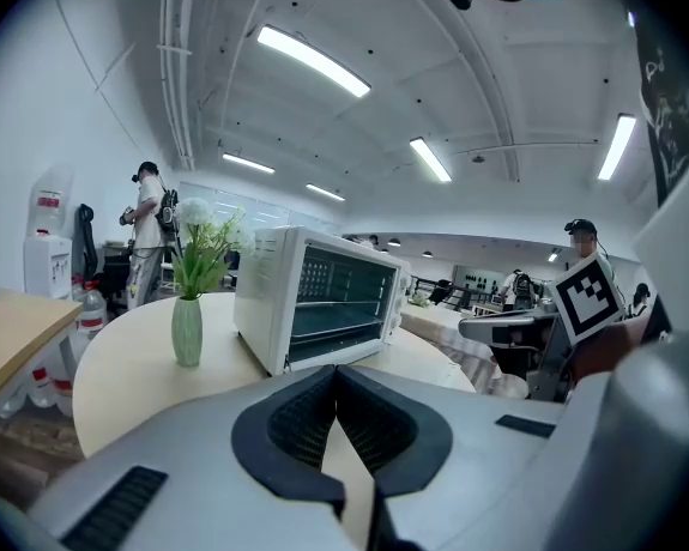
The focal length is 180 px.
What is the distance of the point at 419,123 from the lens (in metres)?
2.765

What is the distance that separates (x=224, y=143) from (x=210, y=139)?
0.426 m

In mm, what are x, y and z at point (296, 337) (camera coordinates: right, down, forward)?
(-83, 108, 300)

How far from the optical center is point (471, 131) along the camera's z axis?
8.109 ft

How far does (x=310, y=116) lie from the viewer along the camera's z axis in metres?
3.061

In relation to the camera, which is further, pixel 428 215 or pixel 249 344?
pixel 428 215

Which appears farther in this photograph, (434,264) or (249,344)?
(434,264)

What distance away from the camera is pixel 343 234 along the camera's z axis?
21.931 ft

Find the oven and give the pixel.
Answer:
(321,297)

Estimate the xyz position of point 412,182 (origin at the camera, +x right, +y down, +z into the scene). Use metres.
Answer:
(2.000, -2.703, 4.819)

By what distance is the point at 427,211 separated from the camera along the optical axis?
4.640 m

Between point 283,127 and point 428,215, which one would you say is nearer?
point 283,127

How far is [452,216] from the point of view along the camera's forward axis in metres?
4.224

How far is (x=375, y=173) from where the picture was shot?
5031 mm

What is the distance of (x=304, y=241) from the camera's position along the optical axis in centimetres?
26.3

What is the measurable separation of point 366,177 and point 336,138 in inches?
75.07

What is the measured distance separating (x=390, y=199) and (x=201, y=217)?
584.3cm

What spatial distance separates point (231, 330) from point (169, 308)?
26.3cm
